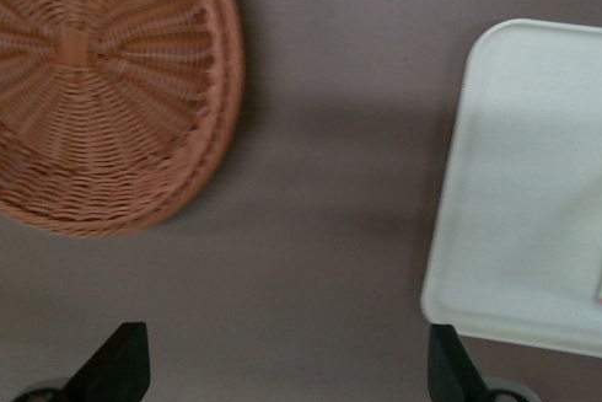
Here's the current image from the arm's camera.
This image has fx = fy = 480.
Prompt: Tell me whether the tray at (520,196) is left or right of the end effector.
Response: right

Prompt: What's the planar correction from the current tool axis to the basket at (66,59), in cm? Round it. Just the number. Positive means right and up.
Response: -20, 11

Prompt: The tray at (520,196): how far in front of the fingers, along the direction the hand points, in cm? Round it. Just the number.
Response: 22

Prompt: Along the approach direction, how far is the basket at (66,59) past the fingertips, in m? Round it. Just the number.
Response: 0.25

